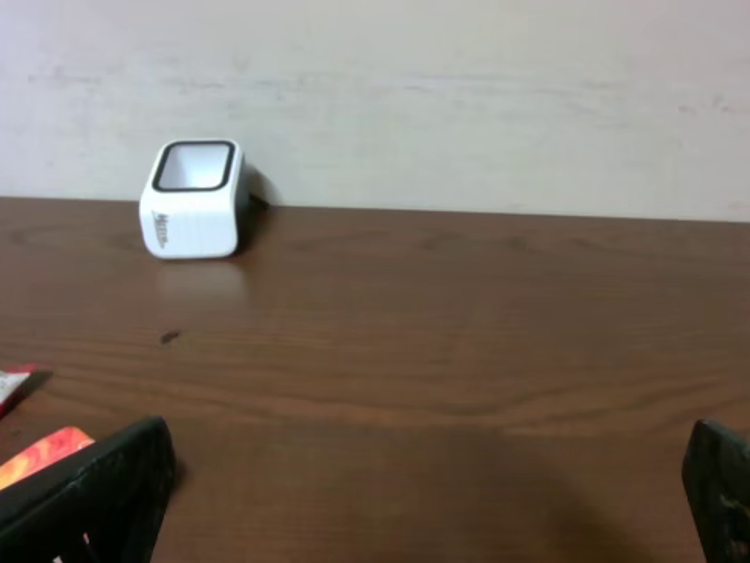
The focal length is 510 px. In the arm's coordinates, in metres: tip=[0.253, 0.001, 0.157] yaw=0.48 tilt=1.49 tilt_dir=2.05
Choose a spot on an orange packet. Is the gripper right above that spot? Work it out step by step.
Orange packet: pixel (69, 438)
Going straight down, the gripper lands: below the image
Gap right in the image ≈ -0.192 m
Gap up in the image ≈ 0.125 m
Image right, in the arm's axes = (cos(yaw), sin(yaw)) = (cos(0.48), sin(0.48)) = (0.887, 0.462)
Image up, in the arm's axes = (-sin(yaw), cos(yaw)) = (-0.462, 0.887)
Move = gap right × image right + gap up × image up = -0.192 × (0.887, 0.462) + 0.125 × (-0.462, 0.887) = (-0.228, 0.022) m
New position = tip + move = (0.253, 0.001) + (-0.228, 0.022) = (0.025, 0.023) m
Distance to move = √((-0.228)² + 0.022²) = 0.229 m
Lined up (within 0.02 m)? 0.229 ≥ 0.02, so no
